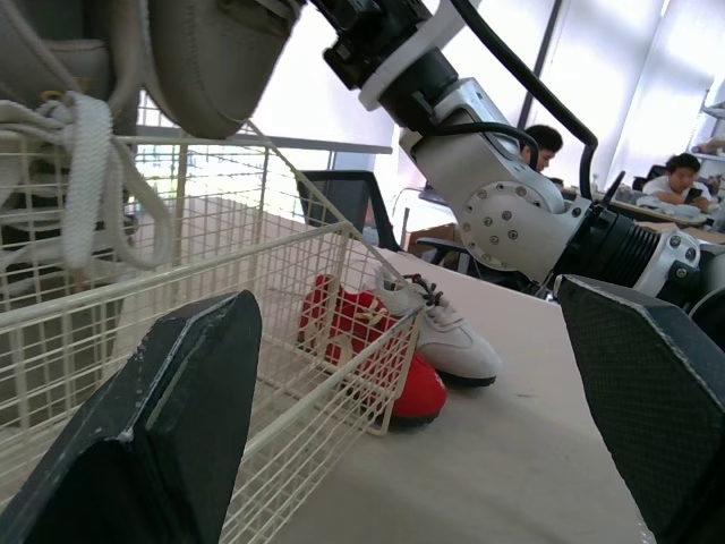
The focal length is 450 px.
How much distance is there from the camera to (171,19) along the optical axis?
221 millimetres

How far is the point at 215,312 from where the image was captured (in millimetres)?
77

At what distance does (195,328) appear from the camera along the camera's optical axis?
7.1 centimetres

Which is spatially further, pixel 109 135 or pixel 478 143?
pixel 478 143

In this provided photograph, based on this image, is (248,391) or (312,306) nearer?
(248,391)

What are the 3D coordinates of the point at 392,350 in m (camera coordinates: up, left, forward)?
(-0.054, -0.019, 0.314)

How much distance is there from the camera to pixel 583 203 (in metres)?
0.25

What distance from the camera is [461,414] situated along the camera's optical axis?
382 mm

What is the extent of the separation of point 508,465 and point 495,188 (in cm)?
20.5

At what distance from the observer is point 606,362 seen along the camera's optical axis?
0.08m

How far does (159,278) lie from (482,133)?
186mm

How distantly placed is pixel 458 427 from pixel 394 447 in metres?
0.06

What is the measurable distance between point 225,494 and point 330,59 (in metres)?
0.25

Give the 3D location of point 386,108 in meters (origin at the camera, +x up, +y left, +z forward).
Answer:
(0.097, -0.013, 0.267)

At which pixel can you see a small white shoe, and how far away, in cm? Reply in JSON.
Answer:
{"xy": [444, 331], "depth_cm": 43.0}

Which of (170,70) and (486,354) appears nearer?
(170,70)

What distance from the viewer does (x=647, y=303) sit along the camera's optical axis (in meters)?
0.07

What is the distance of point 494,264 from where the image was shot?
0.886 feet
